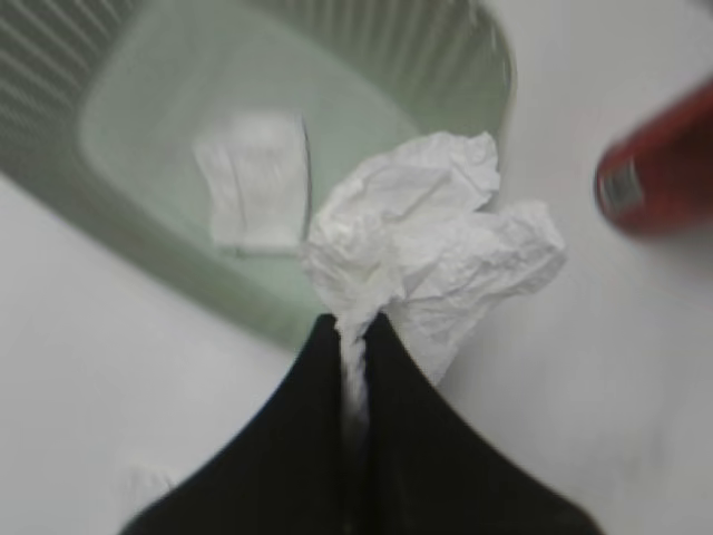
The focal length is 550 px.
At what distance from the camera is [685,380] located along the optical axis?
0.283m

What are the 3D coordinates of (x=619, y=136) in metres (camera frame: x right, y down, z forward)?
(0.137, -0.058, 0.290)

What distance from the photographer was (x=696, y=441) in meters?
0.280

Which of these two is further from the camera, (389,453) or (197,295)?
(197,295)

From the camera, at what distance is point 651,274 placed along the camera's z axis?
0.287 meters

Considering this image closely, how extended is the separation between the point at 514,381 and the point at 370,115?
155 millimetres

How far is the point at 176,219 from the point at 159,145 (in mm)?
39

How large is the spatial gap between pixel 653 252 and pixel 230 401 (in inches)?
9.07

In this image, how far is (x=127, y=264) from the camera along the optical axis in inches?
10.88

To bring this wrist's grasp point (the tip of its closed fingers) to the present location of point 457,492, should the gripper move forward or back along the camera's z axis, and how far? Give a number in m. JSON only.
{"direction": "back", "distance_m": 0.060}

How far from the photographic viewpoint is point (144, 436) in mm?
270

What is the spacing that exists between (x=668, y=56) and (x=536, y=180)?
0.098 m

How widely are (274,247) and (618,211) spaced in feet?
0.561

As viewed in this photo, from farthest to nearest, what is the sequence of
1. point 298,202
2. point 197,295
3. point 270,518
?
point 298,202 → point 197,295 → point 270,518

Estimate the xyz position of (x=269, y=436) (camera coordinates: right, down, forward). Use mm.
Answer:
(-12, 26, 75)

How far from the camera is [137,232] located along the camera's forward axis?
0.867 feet

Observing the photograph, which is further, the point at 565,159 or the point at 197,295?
the point at 565,159

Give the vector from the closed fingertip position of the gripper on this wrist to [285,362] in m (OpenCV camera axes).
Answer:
(-0.036, 0.033, 0.155)

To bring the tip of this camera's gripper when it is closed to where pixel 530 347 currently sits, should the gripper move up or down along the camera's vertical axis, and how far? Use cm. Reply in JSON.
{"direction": "down", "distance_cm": 2.6}

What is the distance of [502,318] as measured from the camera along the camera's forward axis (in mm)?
282

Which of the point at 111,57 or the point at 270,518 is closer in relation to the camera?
the point at 270,518

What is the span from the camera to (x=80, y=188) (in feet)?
0.858

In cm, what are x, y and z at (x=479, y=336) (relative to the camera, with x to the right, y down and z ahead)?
(6.2, 4.6, 28.1)

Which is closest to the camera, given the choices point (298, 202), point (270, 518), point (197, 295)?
point (270, 518)

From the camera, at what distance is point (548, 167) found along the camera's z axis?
28.8 centimetres

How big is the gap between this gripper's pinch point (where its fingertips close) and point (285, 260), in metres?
0.159

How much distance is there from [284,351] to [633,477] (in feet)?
0.612
